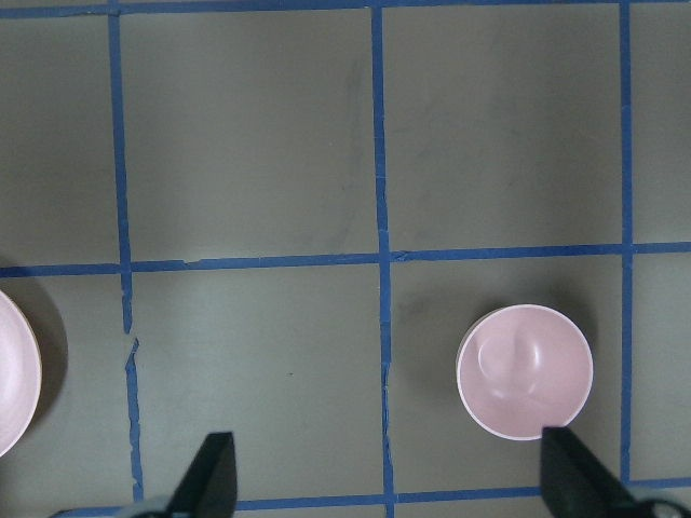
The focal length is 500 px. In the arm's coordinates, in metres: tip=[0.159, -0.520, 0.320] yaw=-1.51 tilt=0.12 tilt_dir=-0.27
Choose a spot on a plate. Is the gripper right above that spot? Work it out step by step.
Plate: pixel (19, 356)
Where the gripper would land: (351, 323)
Gap right in the picture ≈ -0.308 m
Gap up in the picture ≈ -0.024 m
Picture right, in the arm's axes = (cos(yaw), sin(yaw)) = (cos(-1.51), sin(-1.51)) = (0.061, -0.998)
Picture up, in the arm's axes = (-sin(yaw), cos(yaw)) = (0.998, 0.061)
Move = gap right × picture right + gap up × picture up = -0.308 × (0.061, -0.998) + (-0.024) × (0.998, 0.061) = (-0.043, 0.306) m
Target = tip + move = (0.159, -0.520) + (-0.043, 0.306) = (0.116, -0.214) m
Distance to move = √((-0.043)² + 0.306²) = 0.309 m
Lined up (within 0.02 m)? 0.309 ≥ 0.02, so no
